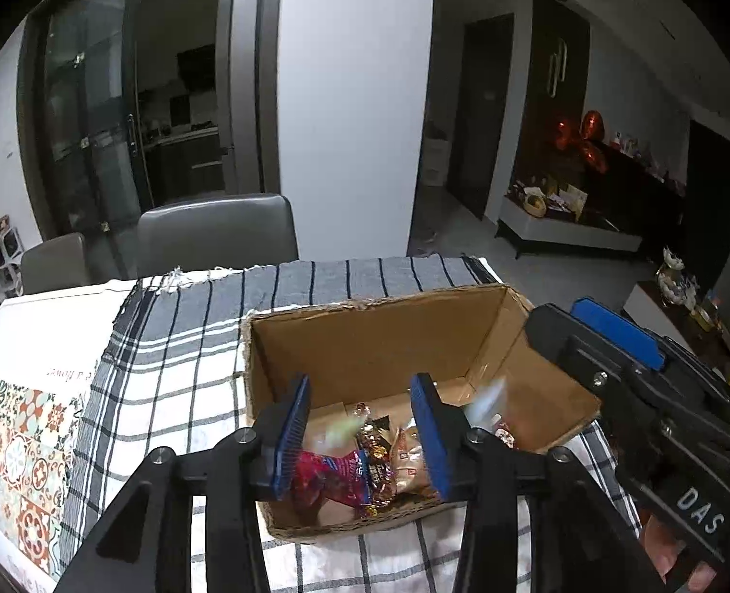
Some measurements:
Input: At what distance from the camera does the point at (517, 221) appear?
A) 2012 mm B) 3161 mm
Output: A
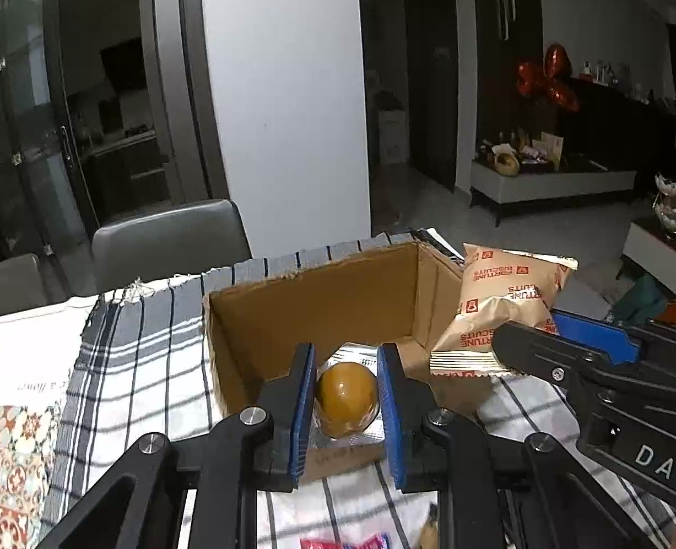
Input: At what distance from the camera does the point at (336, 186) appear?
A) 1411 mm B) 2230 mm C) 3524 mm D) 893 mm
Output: A
